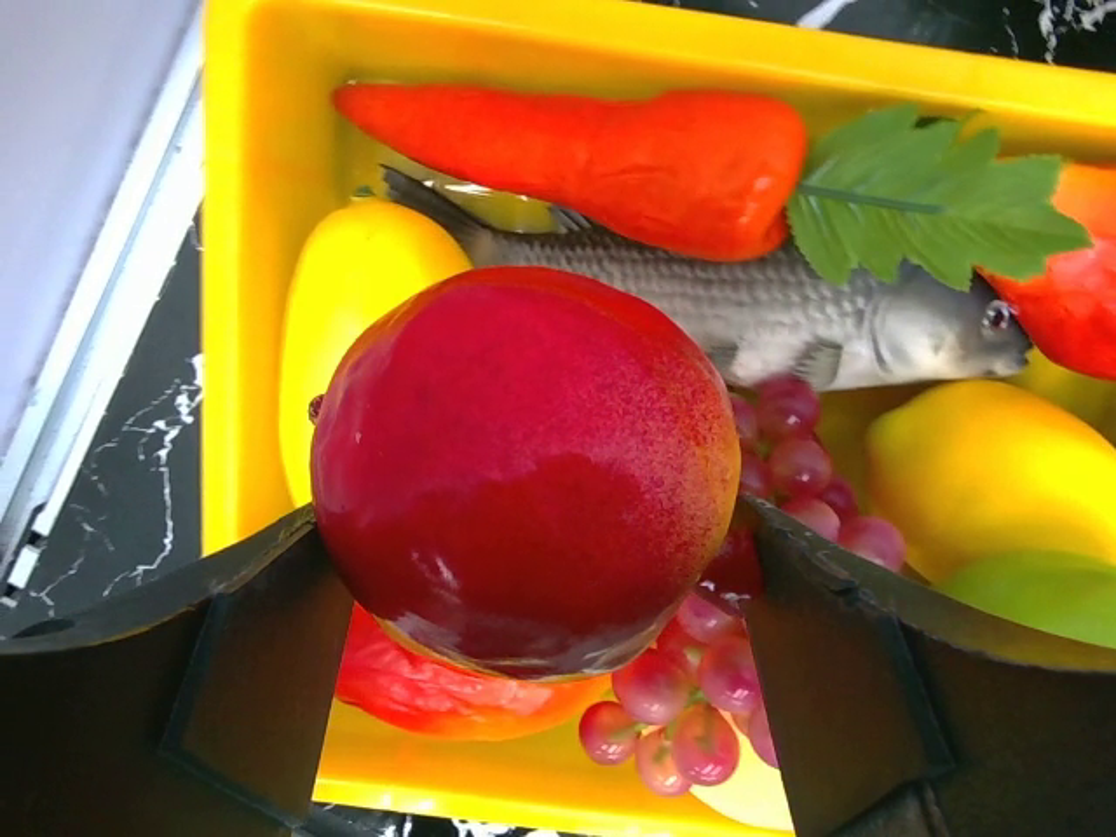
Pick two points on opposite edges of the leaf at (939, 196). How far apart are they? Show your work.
Physical size ~ 5.4 cm
Edge pixels: (796, 190), (1051, 201)
Size in pixels = sqrt((1051 - 796)**2 + (201 - 190)**2) = 255 px
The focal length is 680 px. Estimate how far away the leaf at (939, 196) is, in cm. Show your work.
Distance from the camera = focal length * physical size / size in pixels = 680 * 5.4 / 255 = 14.4 cm
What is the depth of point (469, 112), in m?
0.198
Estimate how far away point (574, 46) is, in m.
0.166
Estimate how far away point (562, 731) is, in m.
0.241
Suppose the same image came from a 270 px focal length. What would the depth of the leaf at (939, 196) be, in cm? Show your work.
Distance from the camera = focal length * physical size / size in pixels = 270 * 5.4 / 255 = 5.7 cm
